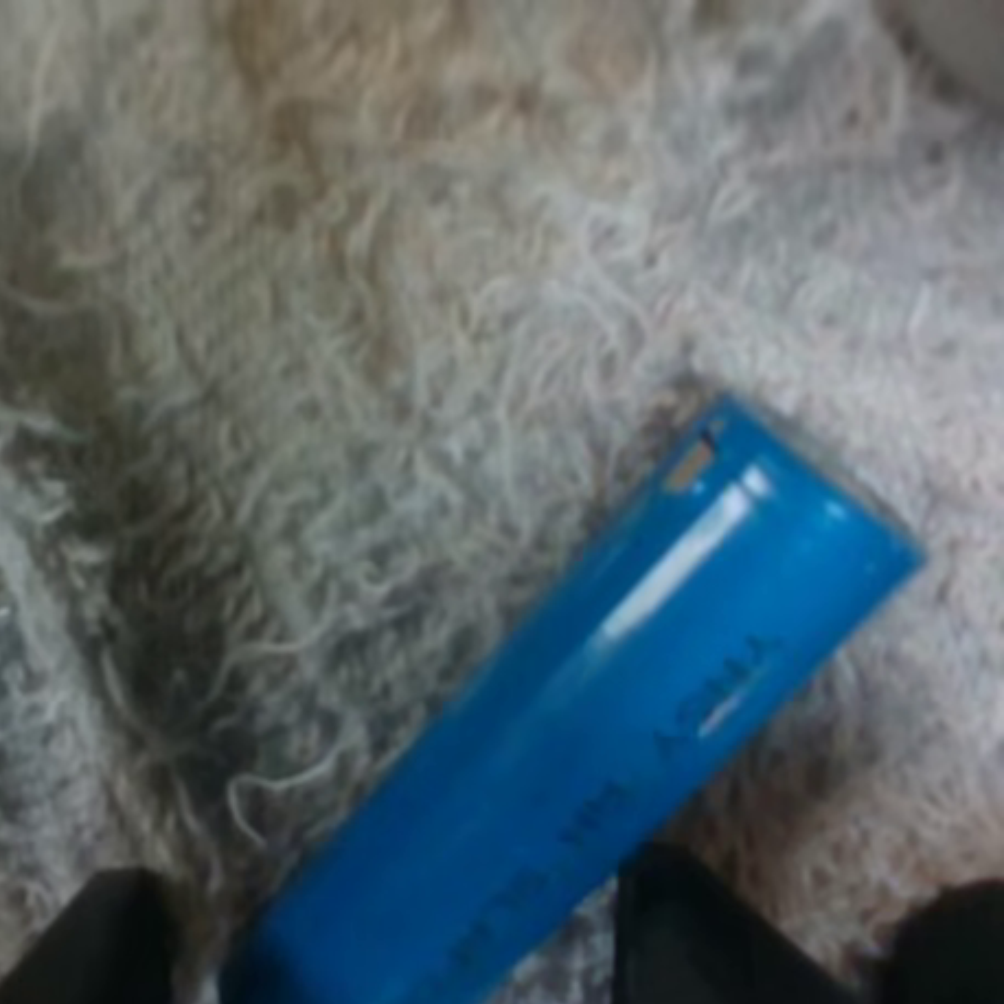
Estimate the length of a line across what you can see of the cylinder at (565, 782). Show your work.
True size ≈ 1.6 cm
Edge pixels: (468, 687), (634, 849)
Size in the image = √((634 − 468)² + (849 − 687)²) = 232 px
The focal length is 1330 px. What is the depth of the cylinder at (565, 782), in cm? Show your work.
Distance = focal length × true size / size in the image = 1330 × 1.6 / 232 = 9.2 cm
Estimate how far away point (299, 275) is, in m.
0.096
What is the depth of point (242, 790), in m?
0.111
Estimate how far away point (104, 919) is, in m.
0.095
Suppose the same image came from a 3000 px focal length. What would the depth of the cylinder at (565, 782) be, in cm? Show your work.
Distance = focal length × true size / size in the image = 3000 × 1.6 / 232 = 20.7 cm
